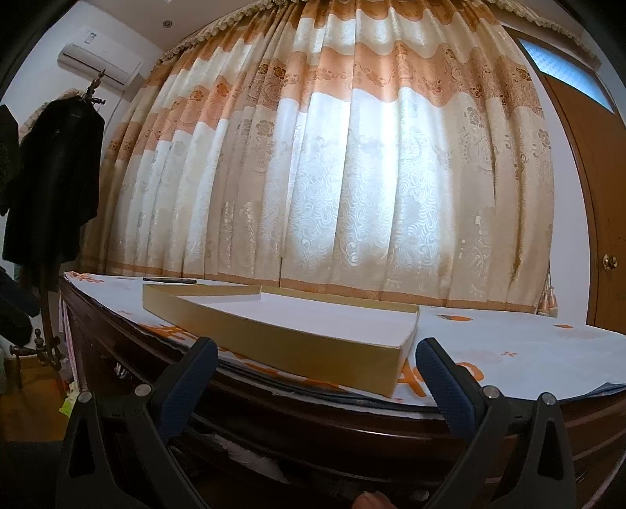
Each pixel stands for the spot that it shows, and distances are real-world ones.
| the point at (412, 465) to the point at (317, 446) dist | 1.9 inches. |
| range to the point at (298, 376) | 5.2 inches. |
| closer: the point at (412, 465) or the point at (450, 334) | The point at (412, 465). |
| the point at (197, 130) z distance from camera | 32.3 inches. |
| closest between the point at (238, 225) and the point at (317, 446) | The point at (317, 446). |
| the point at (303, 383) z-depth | 4.9 inches. |
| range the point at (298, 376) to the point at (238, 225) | 28.4 inches. |
